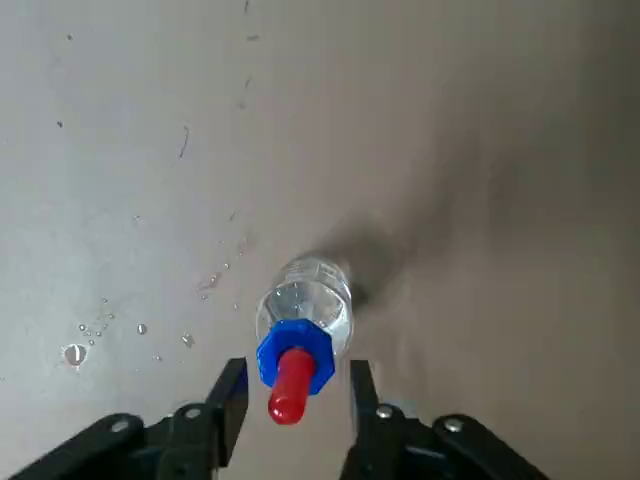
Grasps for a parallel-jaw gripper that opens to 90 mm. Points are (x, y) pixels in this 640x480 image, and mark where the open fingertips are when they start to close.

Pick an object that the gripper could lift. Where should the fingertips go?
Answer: [[252, 360], [338, 375]]

